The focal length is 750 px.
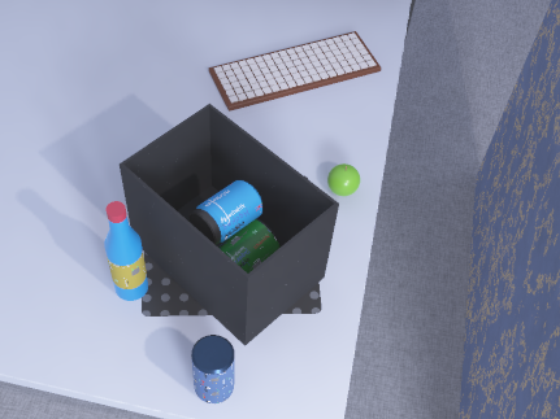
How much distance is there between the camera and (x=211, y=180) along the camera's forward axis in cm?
145.7

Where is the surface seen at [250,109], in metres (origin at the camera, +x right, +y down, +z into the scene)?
(-0.064, -0.212, 1.603)

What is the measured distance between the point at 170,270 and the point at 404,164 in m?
1.194

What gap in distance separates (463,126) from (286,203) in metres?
1.313

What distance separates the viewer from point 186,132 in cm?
129.1

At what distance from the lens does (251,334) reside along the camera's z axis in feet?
4.113

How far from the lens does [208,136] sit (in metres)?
1.353

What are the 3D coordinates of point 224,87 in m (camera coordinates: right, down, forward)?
(-0.120, -0.261, 1.614)

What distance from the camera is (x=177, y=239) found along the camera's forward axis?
3.972 feet

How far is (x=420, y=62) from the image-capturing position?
8.589 ft

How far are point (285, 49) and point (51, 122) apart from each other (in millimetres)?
540

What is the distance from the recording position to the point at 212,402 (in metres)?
1.194

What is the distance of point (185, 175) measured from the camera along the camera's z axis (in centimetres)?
137.3

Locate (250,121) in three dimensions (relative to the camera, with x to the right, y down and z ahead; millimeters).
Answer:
(-63, -185, 1582)

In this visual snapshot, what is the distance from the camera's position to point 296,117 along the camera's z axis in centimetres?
159.6
